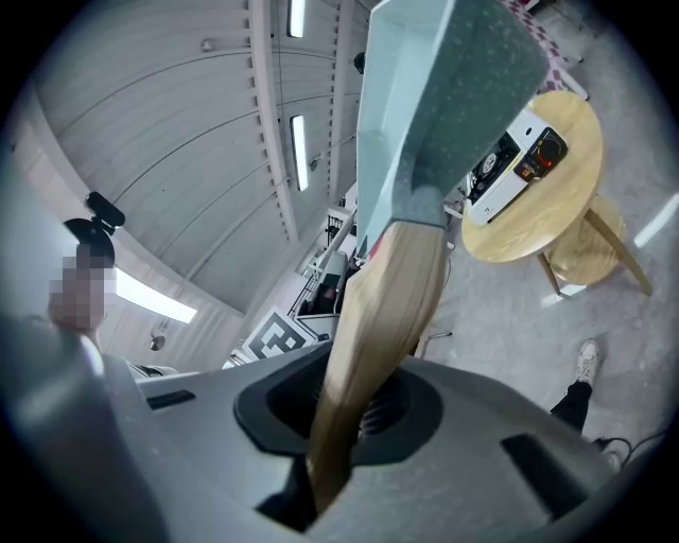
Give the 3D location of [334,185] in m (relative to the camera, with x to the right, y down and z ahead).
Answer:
(-0.170, -2.390, 4.310)

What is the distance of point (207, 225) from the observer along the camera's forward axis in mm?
1615

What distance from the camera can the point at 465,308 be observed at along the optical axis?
1.303 metres

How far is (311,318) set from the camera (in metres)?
0.163

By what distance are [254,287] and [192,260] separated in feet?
5.261

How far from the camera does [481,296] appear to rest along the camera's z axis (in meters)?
1.137

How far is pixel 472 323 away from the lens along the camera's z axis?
110.0cm

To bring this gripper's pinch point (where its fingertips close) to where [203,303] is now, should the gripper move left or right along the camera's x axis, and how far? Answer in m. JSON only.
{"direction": "left", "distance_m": 2.118}

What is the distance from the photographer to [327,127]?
2.802m

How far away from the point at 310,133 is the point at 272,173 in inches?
47.58

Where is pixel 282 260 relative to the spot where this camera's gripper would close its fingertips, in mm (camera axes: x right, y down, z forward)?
(-1339, -227, 3489)

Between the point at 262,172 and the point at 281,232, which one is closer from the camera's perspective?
the point at 262,172

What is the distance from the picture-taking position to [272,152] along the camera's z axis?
186.7 centimetres

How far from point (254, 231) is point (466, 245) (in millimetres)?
2830

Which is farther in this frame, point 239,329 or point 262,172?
point 239,329

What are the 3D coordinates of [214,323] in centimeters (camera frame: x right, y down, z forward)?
(-226.3, 101.3, 236.0)

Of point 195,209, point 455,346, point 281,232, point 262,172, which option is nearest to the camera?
point 455,346

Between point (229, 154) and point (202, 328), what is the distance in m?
2.654

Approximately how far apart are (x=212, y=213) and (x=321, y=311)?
2231 millimetres

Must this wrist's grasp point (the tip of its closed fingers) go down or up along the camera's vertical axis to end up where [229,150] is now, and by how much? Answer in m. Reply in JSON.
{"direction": "up", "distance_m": 1.425}

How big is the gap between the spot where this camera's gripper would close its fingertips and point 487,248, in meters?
0.541

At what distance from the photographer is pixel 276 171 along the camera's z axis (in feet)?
7.016

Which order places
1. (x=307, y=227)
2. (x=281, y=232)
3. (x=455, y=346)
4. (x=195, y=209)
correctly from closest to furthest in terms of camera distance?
(x=455, y=346)
(x=195, y=209)
(x=281, y=232)
(x=307, y=227)

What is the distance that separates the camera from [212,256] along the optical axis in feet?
6.152

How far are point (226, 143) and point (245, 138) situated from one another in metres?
0.285

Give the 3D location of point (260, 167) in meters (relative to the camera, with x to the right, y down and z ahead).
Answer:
(-1.160, -1.462, 1.952)
